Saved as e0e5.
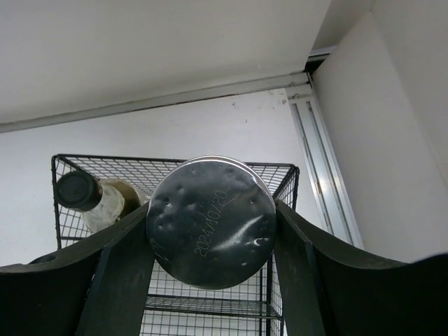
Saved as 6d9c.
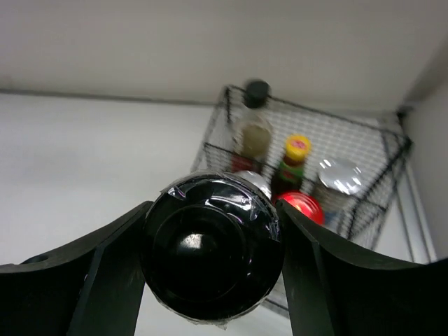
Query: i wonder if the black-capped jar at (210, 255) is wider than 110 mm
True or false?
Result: false
